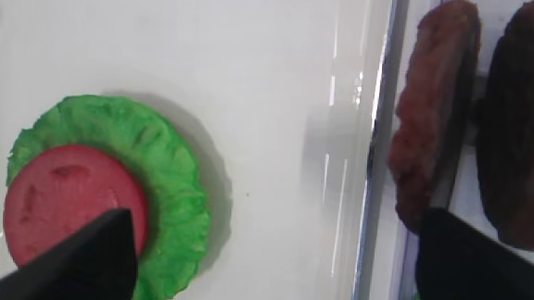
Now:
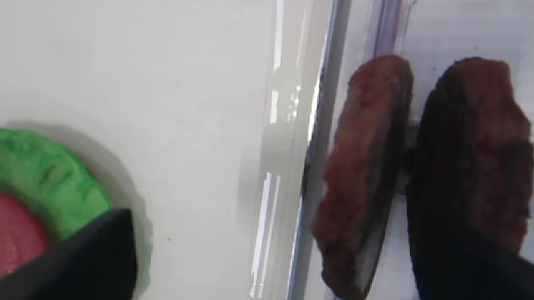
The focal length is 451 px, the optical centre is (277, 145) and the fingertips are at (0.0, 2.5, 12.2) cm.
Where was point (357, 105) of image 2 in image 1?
[428, 43]
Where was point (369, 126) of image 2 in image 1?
[440, 61]
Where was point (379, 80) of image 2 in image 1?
[449, 19]
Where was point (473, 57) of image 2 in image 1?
out of view
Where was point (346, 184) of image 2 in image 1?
[419, 116]
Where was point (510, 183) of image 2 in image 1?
out of view
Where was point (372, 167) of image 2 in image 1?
[444, 99]
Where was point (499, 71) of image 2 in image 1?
out of view
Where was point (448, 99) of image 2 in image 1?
[517, 41]
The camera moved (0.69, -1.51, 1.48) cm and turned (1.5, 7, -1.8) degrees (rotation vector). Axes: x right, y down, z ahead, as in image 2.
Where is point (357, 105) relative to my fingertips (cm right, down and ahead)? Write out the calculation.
Same point in image 1: (428, 43)
Lens distortion: small
Without the rotation = (428, 43) rotated by (-1.5, -7, 1.8) degrees = (371, 62)
Disparity in y = 62 - 105 = -43 px
Pixels from centre = 62 - 145 = -83 px
Depth = (focal length * move down - pixels from centre * move ahead) / disparity = (451 * (-1.51) - (-83) * 1.48) / (-43) = (-681.01 - (-122.84)) / (-43) = -558.17 / (-43) = 13.0 cm
Right of the camera = (x - centre x) * depth / focal length = (357 - 277) * 13.0 / 451 = 2.3 cm
Down from the camera = (y - centre y) * depth / focal length = (105 - 145) * 13.0 / 451 = -1.2 cm
Offset = (right, down, depth) - fingertips = (2.3, -1.2, 13.0) - (0.0, 2.5, 12.2) = (2.3, -3.7, 0.8) cm
Is that point where the fingertips would close? no
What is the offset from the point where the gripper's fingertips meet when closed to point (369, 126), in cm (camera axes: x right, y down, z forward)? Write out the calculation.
Same point in image 1: (440, 61)
Lens distortion: small
Without the rotation = (440, 61) rotated by (-1.5, -7, 1.8) degrees = (382, 80)
Disparity in y = 80 - 126 = -46 px
Pixels from centre = 80 - 145 = -65 px
Depth = (focal length * move down - pixels from centre * move ahead) / disparity = (451 * (-1.51) - (-65) * 1.48) / (-46) = (-681.01 - (-96.2)) / (-46) = -584.81 / (-46) = 12.7 cm
Right of the camera = (x - centre x) * depth / focal length = (369 - 277) * 12.7 / 451 = 2.6 cm
Down from the camera = (y - centre y) * depth / focal length = (126 - 145) * 12.7 / 451 = -0.5 cm
Offset = (right, down, depth) - fingertips = (2.6, -0.5, 12.7) - (0.0, 2.5, 12.2) = (2.6, -3.0, 0.5) cm
Is that point where the fingertips would close? no
